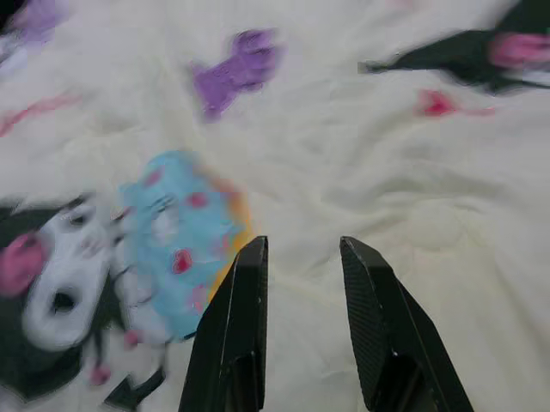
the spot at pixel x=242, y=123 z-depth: 31.7 cm.
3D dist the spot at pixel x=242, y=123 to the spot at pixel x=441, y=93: 16.7 cm.
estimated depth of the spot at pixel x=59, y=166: 33.2 cm.
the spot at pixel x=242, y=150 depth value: 29.8 cm.
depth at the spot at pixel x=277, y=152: 29.4 cm.
